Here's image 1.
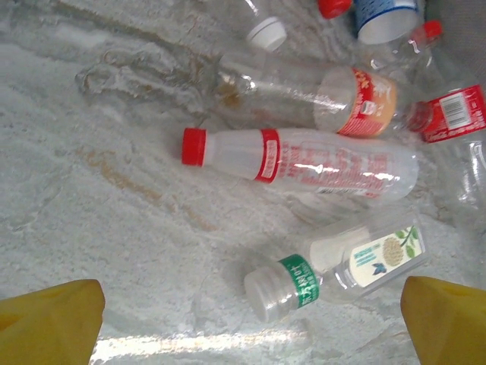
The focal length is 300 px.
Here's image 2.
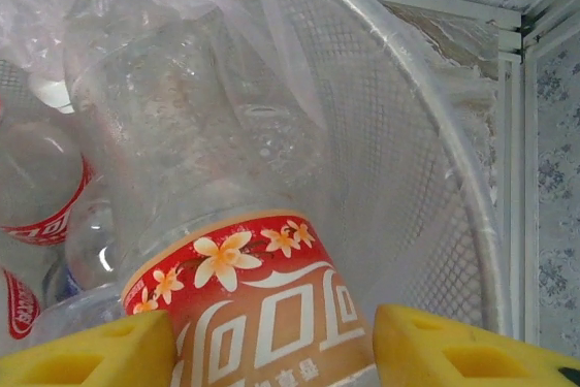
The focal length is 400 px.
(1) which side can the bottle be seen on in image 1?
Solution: right
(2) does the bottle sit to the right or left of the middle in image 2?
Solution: left
